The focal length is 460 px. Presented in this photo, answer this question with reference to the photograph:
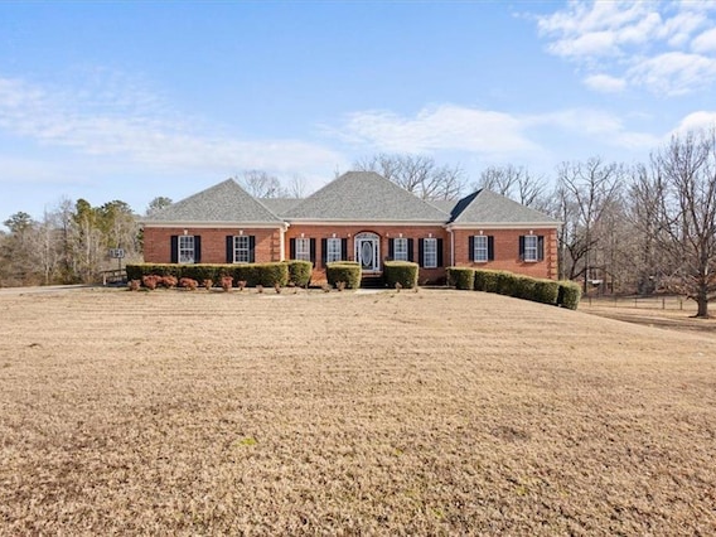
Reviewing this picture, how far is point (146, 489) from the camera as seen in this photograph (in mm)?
3861

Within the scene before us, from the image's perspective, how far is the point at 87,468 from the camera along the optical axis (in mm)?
4222

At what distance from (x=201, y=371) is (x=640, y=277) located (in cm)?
4424

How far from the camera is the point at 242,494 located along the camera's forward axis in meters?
3.79

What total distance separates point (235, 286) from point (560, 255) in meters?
38.1

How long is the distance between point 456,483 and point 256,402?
2.90 m

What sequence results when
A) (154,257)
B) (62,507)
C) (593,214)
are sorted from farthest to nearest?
(593,214), (154,257), (62,507)

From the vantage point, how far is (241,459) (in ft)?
14.4

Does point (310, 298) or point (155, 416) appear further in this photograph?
point (310, 298)

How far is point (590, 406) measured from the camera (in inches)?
234

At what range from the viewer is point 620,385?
7.01m

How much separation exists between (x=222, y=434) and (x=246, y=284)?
16.0 m

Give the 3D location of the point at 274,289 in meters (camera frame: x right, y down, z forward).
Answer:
(-3.63, 0.91, 20.11)

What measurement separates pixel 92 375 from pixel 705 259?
28601mm

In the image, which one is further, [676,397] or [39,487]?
[676,397]

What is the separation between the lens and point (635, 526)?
342 centimetres

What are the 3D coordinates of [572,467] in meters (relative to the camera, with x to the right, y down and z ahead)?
(2.04, 1.89, 4.29)

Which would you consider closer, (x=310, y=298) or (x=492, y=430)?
(x=492, y=430)

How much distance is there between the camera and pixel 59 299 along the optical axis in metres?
16.5

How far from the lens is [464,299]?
55.5 ft

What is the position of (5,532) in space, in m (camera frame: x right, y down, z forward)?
(-2.47, 1.86, 3.33)

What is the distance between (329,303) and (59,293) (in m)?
11.1

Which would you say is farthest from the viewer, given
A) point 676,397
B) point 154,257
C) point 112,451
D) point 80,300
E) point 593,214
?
point 593,214
